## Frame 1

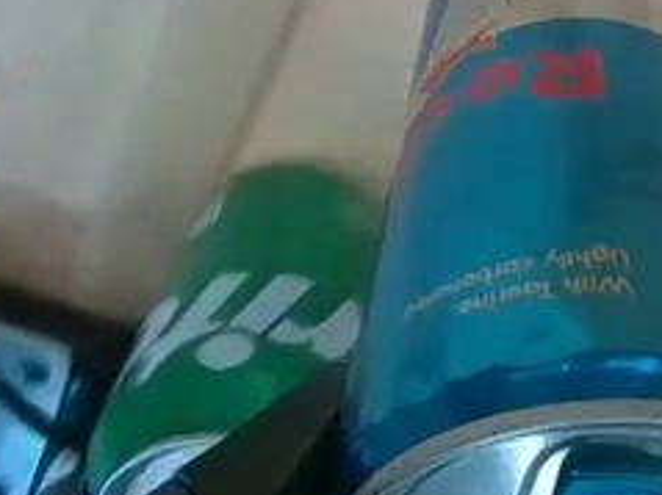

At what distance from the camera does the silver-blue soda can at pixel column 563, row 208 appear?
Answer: roughly 3.3 inches
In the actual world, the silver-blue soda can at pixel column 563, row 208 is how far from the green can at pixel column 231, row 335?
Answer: roughly 5.2 inches
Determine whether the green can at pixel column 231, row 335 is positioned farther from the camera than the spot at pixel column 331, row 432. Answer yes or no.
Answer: yes
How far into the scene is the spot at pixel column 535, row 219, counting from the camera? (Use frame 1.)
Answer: roughly 3.3 inches
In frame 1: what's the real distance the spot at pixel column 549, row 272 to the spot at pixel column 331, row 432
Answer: roughly 1.1 inches
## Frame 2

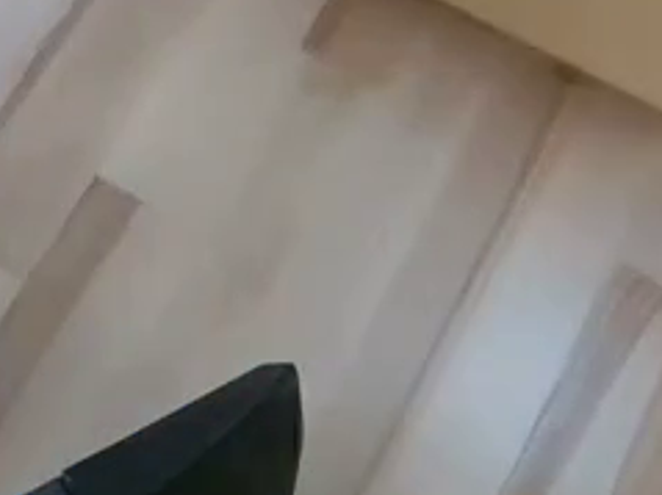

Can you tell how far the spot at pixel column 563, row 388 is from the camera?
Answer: roughly 15.4 inches
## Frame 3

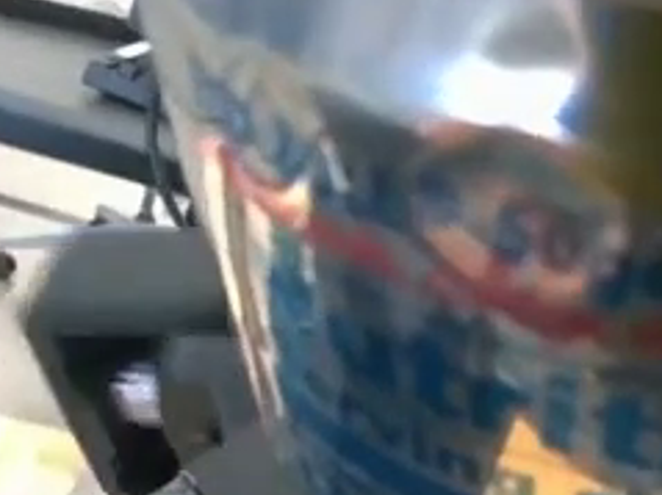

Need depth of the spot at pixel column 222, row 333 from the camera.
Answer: roughly 5.8 inches
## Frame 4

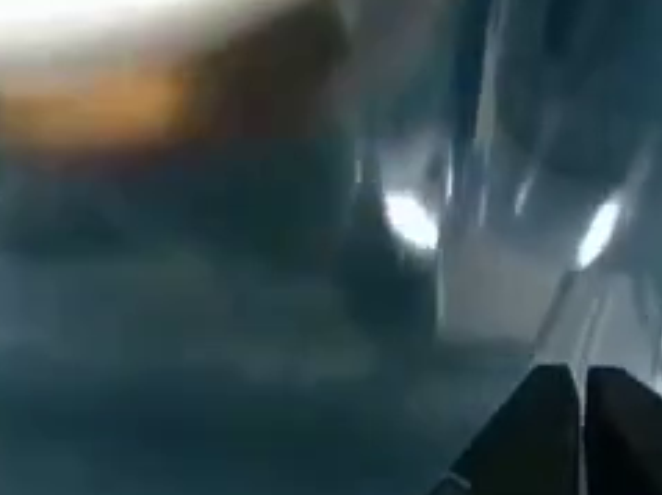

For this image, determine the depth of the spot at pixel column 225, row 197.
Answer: roughly 7.2 inches
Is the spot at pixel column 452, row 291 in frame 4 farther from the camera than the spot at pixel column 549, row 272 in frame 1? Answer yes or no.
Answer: yes
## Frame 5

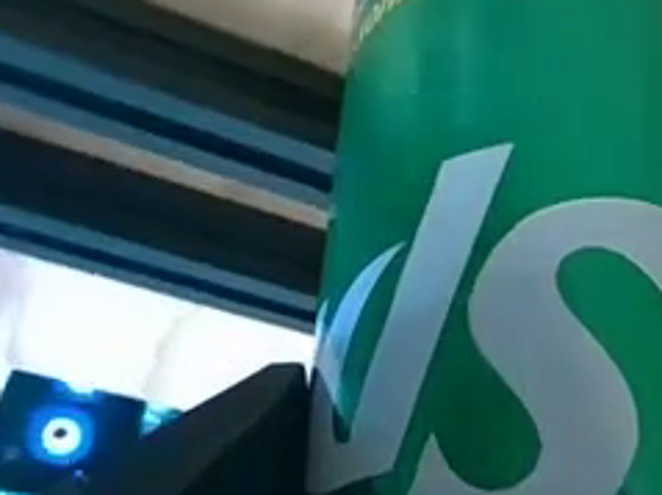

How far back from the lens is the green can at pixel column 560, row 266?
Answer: roughly 3.3 inches
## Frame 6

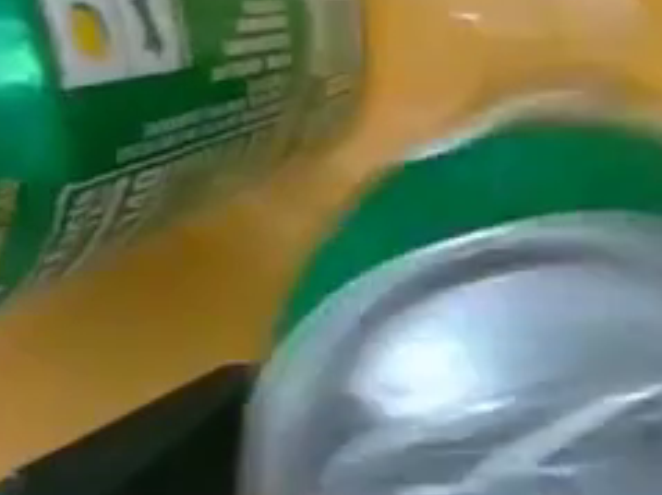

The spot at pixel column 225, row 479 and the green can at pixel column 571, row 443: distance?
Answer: roughly 1.4 inches
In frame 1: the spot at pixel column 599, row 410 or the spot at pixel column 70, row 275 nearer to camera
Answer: the spot at pixel column 599, row 410
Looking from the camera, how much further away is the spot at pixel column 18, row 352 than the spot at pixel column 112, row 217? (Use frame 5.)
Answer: roughly 4.0 inches
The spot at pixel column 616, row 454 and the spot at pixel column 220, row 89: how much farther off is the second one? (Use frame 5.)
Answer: roughly 4.0 inches
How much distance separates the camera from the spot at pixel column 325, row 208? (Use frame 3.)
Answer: roughly 2.1 inches
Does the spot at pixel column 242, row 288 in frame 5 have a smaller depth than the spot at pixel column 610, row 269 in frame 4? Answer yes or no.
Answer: no
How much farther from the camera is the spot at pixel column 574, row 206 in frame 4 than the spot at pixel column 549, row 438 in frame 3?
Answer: 4.9 inches
